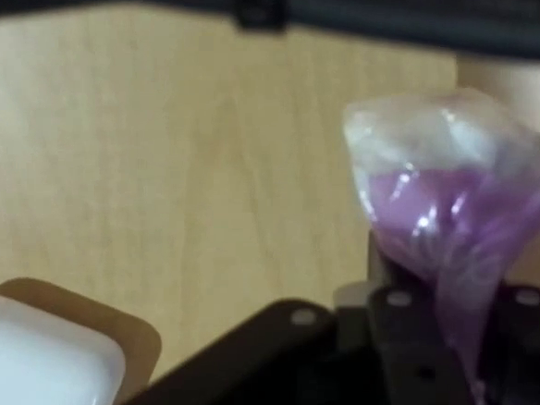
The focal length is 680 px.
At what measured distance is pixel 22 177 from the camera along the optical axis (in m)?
0.205

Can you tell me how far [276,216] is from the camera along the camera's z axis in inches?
8.10

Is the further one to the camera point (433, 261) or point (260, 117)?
point (260, 117)

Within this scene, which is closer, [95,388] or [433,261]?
[433,261]

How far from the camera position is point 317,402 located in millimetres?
121

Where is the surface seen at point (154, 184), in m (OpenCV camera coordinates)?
(-0.034, -0.005, 0.204)

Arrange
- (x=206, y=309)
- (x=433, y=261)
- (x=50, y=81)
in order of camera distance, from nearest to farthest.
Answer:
(x=433, y=261) → (x=50, y=81) → (x=206, y=309)

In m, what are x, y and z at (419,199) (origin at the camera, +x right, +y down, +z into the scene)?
(0.031, -0.001, 0.141)

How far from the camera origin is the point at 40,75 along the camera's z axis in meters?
0.195

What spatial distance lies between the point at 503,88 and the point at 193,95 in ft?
0.290

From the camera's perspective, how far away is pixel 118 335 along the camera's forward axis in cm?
22.1

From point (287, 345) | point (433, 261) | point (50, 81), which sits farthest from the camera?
point (50, 81)

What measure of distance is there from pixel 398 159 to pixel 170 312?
0.105 metres

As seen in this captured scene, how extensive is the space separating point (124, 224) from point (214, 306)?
0.038m

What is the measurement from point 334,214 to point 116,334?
0.266ft

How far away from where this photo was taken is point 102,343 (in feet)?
0.688

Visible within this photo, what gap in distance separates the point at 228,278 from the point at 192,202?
0.089ft

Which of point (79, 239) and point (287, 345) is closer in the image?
point (287, 345)

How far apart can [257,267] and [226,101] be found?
5.3 centimetres

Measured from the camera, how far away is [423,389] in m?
0.094

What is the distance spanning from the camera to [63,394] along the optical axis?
20.7cm

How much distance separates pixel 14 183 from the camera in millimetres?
206

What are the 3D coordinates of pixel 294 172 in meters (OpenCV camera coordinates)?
(0.007, -0.009, 0.201)
